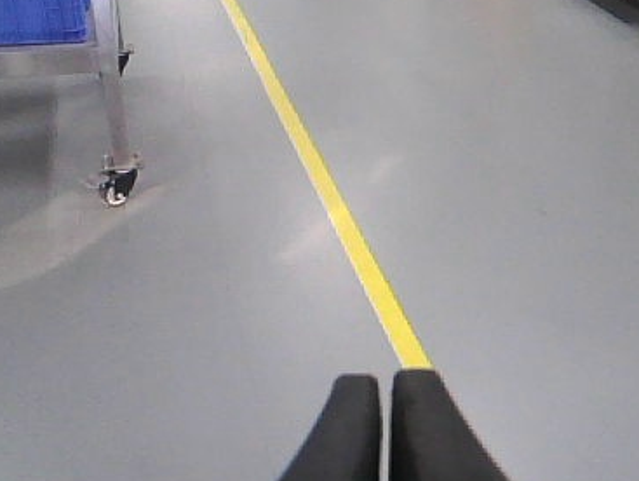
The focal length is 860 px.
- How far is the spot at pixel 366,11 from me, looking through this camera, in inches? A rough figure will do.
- approx. 129 in
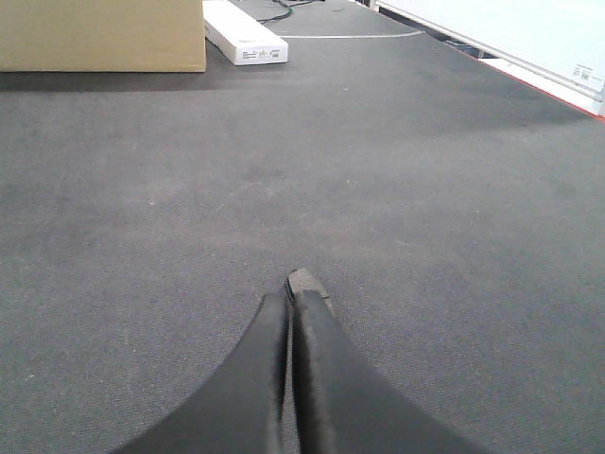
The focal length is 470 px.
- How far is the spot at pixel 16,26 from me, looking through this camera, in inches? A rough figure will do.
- approx. 36 in
